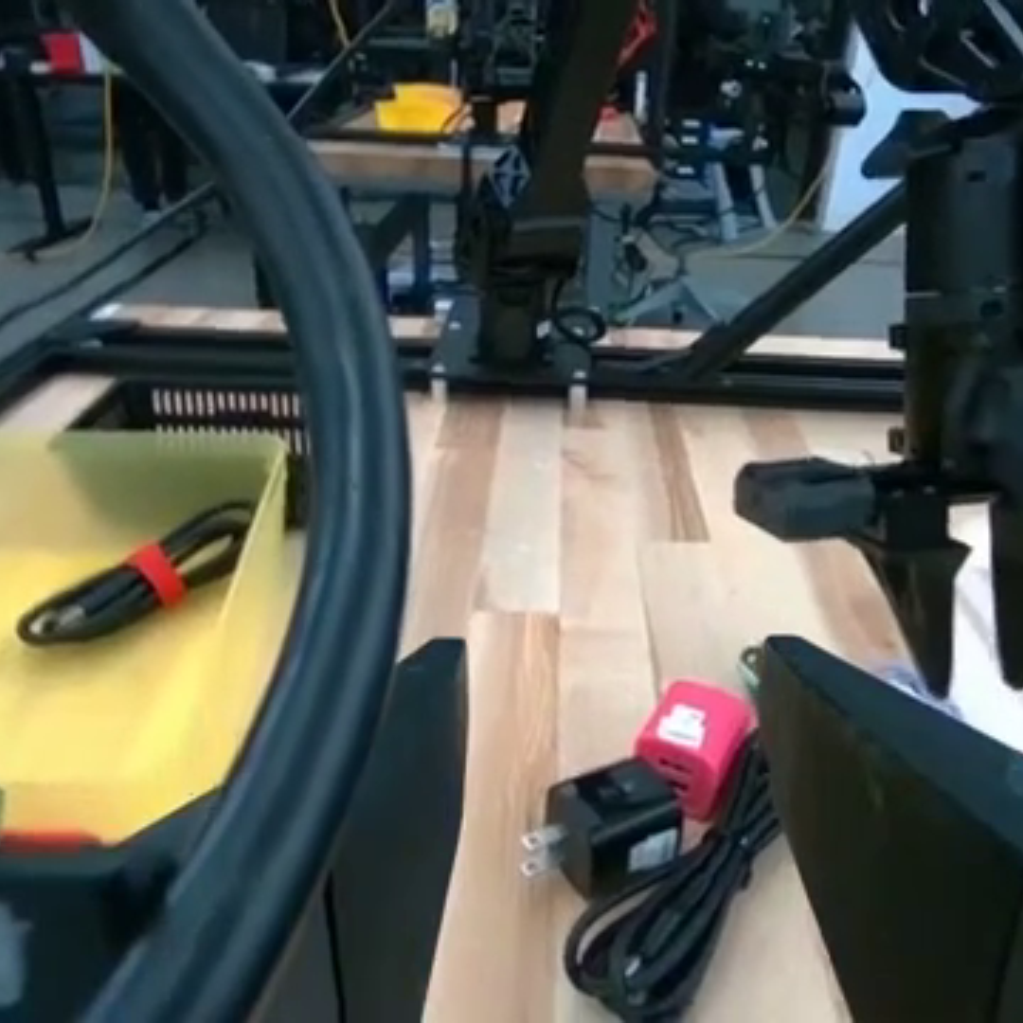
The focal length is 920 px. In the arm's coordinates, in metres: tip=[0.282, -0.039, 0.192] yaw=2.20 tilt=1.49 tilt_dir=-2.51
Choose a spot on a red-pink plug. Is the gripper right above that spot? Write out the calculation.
Red-pink plug: at (700, 745)
Where the gripper would land: below the image
Gap right in the image ≈ 0.058 m
Gap up in the image ≈ 0.184 m
Image right, in the arm's axes = (cos(yaw), sin(yaw)) = (cos(2.20), sin(2.20)) = (-0.589, 0.808)
Image up, in the arm's axes = (-sin(yaw), cos(yaw)) = (-0.808, -0.589)
Move = gap right × image right + gap up × image up = 0.058 × (-0.589, 0.808) + 0.184 × (-0.808, -0.589) = (-0.183, -0.062) m
Goal = tip + move = (0.282, -0.039) + (-0.183, -0.062) = (0.099, -0.101) m
Length of the move = √((-0.183)² + (-0.062)²) = 0.193 m
Lined up (within 0.02 m)? 0.193 ≥ 0.02, so no
